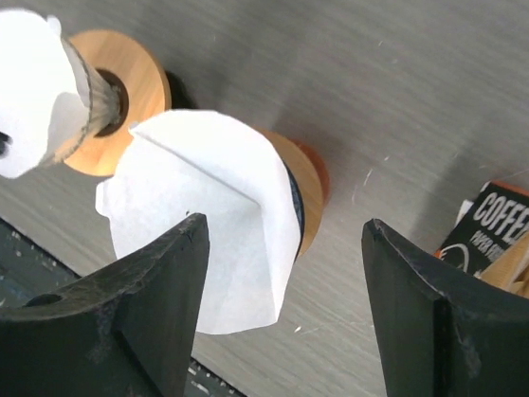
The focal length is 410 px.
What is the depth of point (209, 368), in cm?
44.2
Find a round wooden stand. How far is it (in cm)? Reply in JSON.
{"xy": [112, 51], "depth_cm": 33.1}
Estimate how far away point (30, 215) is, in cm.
47.0
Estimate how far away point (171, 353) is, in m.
0.103
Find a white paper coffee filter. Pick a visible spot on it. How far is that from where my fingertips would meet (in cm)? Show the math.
Where the fingertips would meet: pixel (284, 224), depth ≈ 14.9 cm
White paper coffee filter: pixel (201, 165), depth ≈ 19.8 cm
Forward = object depth − fingertip depth = 19.8 − 14.9 = 4.9 cm
Right of the fingertips ≈ -4.1 cm
Down from the fingertips ≈ -2.3 cm
Total distance = √(forward² + right² + down²) = √(4.9² + (-4.1)² + (-2.3)²) = 6.8 cm
